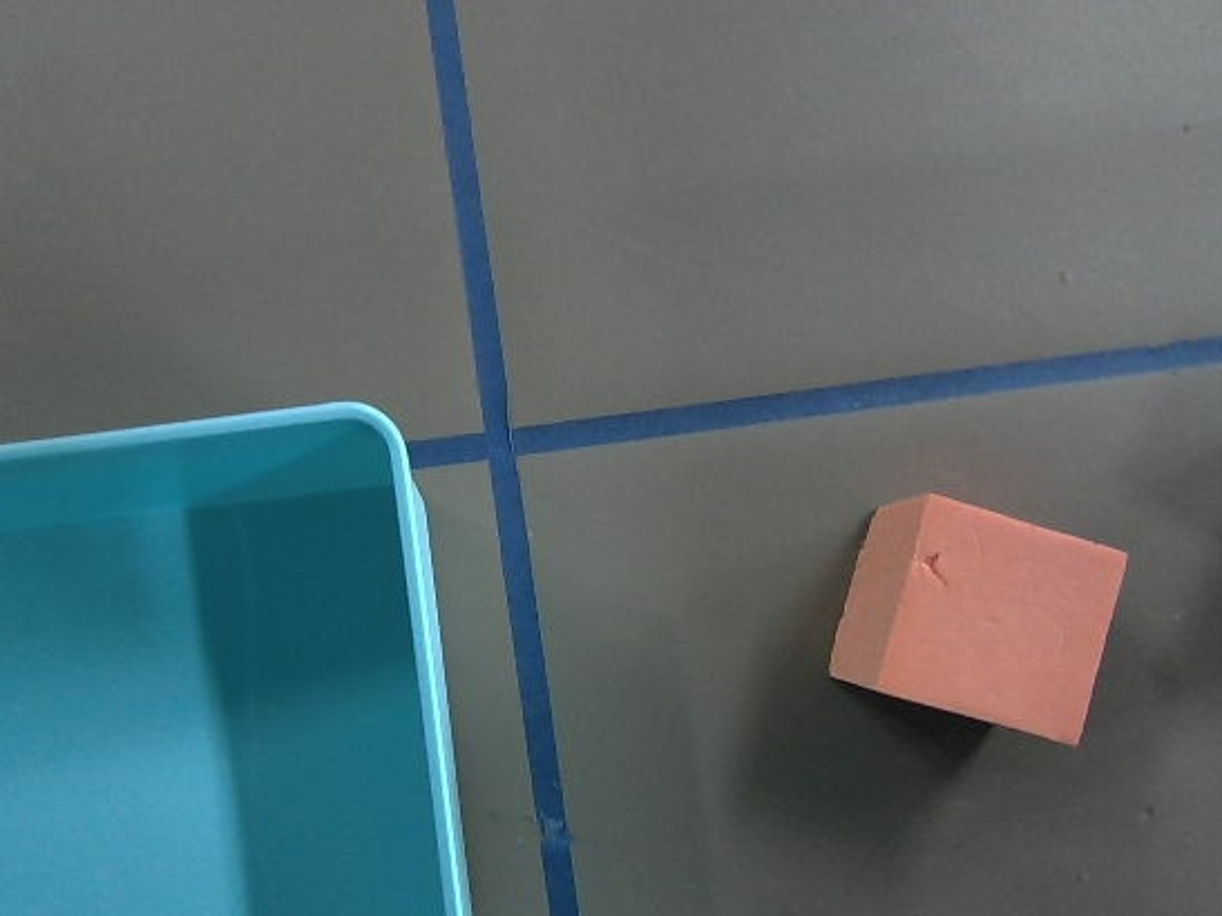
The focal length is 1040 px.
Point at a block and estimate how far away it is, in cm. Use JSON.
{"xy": [979, 613], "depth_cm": 30.6}
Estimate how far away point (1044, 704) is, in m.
0.306
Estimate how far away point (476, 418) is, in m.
0.362
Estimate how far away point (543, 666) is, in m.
0.360
